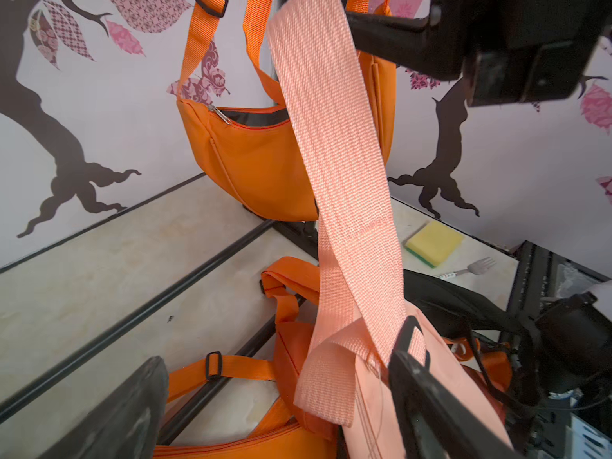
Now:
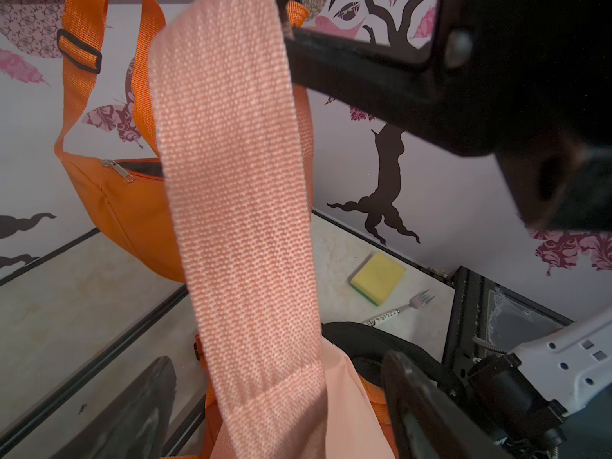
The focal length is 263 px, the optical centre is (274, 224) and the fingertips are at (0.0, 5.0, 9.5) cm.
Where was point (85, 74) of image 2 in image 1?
[211, 18]
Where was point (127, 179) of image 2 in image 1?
[226, 123]
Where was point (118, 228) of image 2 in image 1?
[219, 165]
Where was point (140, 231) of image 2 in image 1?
[236, 168]
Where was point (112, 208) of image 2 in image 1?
[216, 147]
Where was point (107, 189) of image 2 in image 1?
[213, 130]
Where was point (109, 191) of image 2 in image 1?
[214, 132]
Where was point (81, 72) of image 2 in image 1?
[208, 17]
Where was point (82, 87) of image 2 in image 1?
[205, 31]
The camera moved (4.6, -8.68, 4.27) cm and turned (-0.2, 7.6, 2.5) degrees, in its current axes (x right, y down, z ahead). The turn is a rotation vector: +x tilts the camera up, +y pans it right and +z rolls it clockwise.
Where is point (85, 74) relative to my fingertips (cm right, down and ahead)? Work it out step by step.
In image 1: (211, 18)
Lens distortion: small
With the camera's turn undone = (211, 18) rotated by (0.2, -7.6, -2.5) degrees = (163, 11)
Disparity in x = 163 - 85 = 78 px
Pixels from centre = 163 - 274 = -111 px
Depth = (focal length * move right - pixels from centre * move ahead) / disparity = (263 * 4.6 - (-111) * 4.27) / 78 = (1209.8 - (-473.97)) / 78 = 1683.77 / 78 = 21.6 cm
Right of the camera: about -15.6 cm
Down from the camera: about -11.6 cm
From the fingertips = (right, down, depth) - fingertips = (-15.6, -11.6, 21.6) - (0.0, 5.0, 9.5) = (-15.6, -16.6, 12.1) cm
If I closed now, would that point be between the fingertips? no
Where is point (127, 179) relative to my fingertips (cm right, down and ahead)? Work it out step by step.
In image 1: (226, 123)
Lens distortion: small, but non-square pixels can throw off triangulation
Depth by eye: about 27.5 cm
Right of the camera: about -15.4 cm
Down from the camera: about -4.3 cm
From the fingertips = (right, down, depth) - fingertips = (-15.4, -4.3, 27.5) - (0.0, 5.0, 9.5) = (-15.4, -9.3, 18.0) cm
If I closed now, would that point be between the fingertips? no
